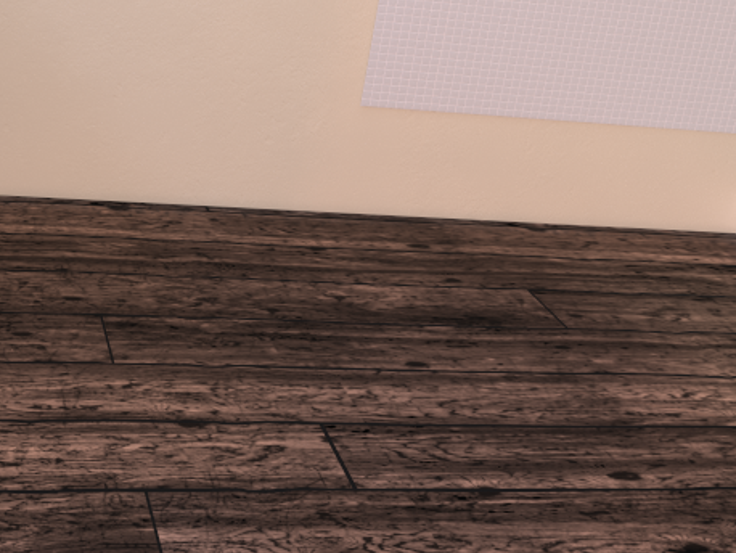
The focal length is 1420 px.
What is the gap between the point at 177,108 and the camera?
3.10 m

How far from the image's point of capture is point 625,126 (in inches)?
134

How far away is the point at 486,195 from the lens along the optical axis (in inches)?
134

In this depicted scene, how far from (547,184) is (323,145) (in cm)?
57

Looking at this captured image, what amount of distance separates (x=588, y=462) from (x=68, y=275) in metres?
1.05

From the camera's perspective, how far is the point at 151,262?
2.81m

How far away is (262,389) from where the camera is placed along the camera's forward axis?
2.33 metres

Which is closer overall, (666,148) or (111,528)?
(111,528)

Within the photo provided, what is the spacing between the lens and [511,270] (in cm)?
309

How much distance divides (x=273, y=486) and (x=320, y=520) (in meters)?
0.10

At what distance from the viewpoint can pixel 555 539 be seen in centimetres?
201

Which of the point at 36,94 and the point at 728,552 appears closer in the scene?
the point at 728,552

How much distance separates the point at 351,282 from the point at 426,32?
659 millimetres

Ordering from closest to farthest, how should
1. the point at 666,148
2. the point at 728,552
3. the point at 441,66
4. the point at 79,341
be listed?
the point at 728,552
the point at 79,341
the point at 441,66
the point at 666,148

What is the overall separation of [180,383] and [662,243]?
155 centimetres

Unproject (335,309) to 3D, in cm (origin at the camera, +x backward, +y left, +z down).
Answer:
(-272, 6, 6)

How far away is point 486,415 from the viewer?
2360mm

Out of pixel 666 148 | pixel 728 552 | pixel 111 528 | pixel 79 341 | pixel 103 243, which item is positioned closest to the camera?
pixel 111 528

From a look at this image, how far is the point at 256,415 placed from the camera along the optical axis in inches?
87.9

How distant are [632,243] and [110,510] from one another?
72.4 inches

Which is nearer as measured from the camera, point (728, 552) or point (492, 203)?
point (728, 552)

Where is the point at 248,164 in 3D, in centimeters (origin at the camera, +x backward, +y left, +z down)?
(-320, 27, -25)

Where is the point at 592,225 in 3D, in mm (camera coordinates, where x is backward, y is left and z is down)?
(-3506, -548, -125)
